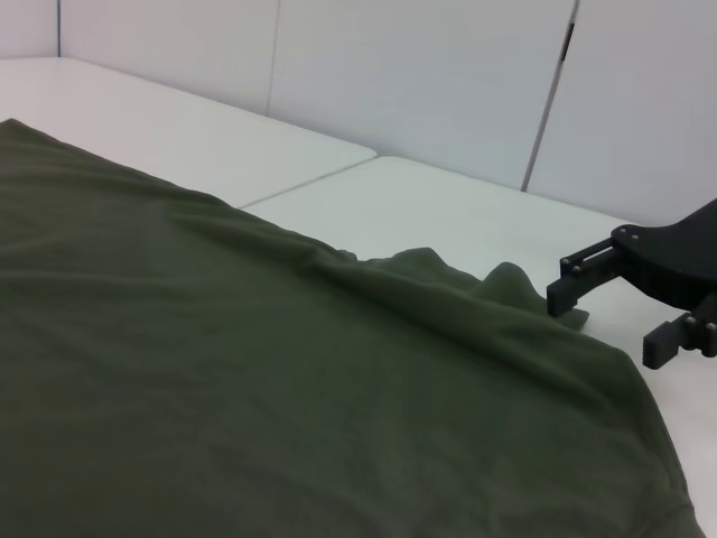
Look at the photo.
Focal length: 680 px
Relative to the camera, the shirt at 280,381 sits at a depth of 37.5 cm.
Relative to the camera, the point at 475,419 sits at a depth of 36.8 cm.
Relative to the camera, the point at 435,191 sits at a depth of 74.0 cm.
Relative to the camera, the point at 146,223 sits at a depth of 53.4 cm.
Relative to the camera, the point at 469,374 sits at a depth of 40.6 cm.
